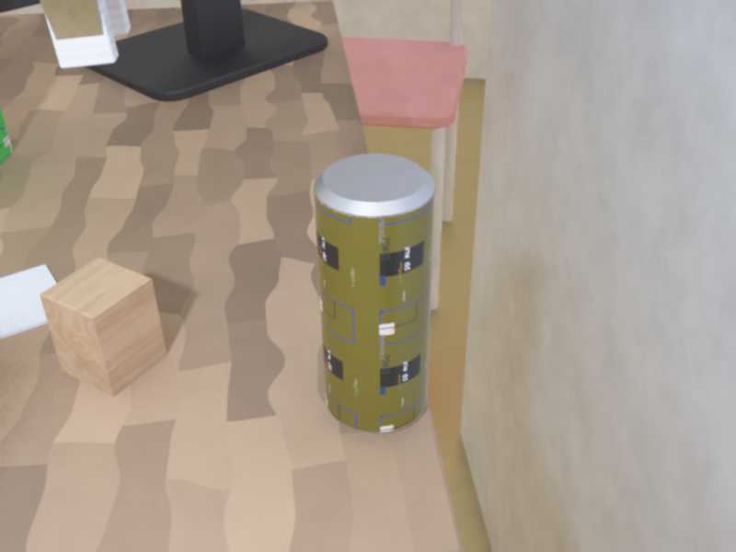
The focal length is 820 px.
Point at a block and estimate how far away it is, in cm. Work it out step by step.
Pixel: (105, 325)
Edges: (88, 263), (125, 387)
Span in pixels = √((125 − 88)² + (387 − 263)²) = 129 px
Actual span ≈ 7.0 cm
Distance from the camera = focal length × actual span ÷ span in pixels = 820 × 7.0 ÷ 129 = 44.5 cm
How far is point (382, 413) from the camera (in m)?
0.40
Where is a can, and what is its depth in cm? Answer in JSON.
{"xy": [374, 288], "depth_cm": 35.9}
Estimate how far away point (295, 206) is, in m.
0.60
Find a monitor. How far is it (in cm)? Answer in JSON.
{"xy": [204, 49], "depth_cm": 82.9}
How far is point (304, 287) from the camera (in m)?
0.52
